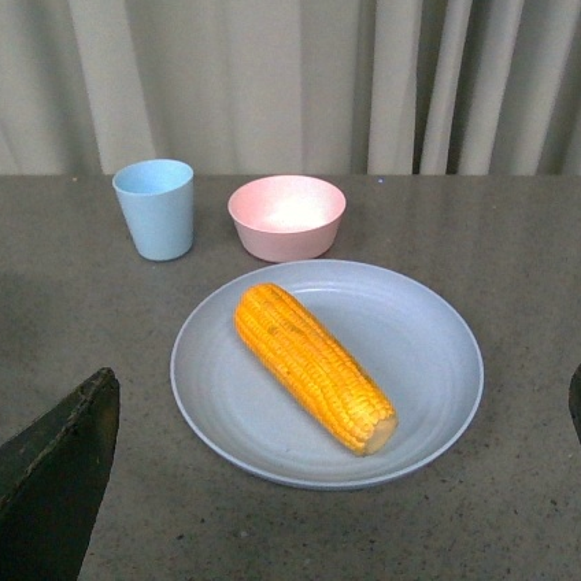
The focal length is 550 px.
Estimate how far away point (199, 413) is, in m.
0.36
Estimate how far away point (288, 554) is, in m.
0.31
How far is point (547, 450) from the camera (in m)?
0.36
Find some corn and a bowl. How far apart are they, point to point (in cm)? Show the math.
Corn: pixel (277, 328), depth ≈ 39.2 cm
Bowl: pixel (287, 217), depth ≈ 60.1 cm
Gap in the image plane ≈ 9.5 cm
Depth gap = 60.1 − 39.2 = 20.9 cm
Straight-line distance = √(gap in the image plane² + depth gap²) = √(9.5² + 20.9²) = 23.0 cm
